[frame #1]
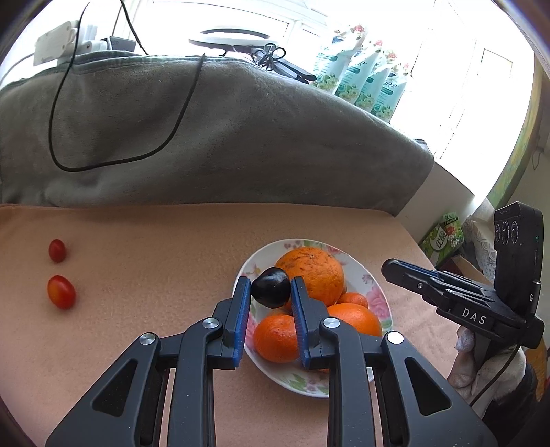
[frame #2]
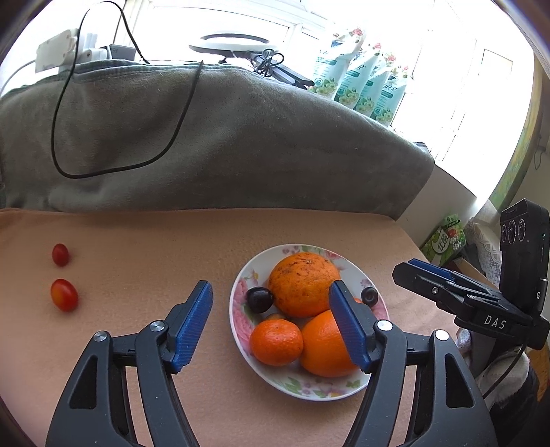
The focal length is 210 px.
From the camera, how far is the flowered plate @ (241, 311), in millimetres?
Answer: Maybe 178 mm.
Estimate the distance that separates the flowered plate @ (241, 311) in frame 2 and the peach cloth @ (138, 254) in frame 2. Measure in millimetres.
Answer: My estimate is 137 mm.
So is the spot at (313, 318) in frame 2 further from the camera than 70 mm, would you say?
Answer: Yes.
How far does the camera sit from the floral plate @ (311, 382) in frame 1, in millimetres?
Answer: The camera is 139 mm from the floral plate @ (311, 382) in frame 1.
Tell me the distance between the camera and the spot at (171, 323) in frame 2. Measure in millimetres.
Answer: It's roughly 76 mm from the lens.
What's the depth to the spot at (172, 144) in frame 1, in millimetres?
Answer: Its depth is about 195 mm.
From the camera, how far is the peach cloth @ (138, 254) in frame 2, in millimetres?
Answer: It's about 208 mm away.
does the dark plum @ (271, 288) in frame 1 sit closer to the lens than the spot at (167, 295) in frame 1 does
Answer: Yes.
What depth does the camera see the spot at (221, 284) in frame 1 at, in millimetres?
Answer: 211 mm, roughly.
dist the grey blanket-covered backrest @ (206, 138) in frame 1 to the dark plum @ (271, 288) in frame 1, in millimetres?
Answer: Roughly 169 mm in a straight line.
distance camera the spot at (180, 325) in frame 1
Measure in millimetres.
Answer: Somewhere near 165 mm.
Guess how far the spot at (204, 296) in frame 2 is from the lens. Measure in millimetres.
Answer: 103 mm from the camera.
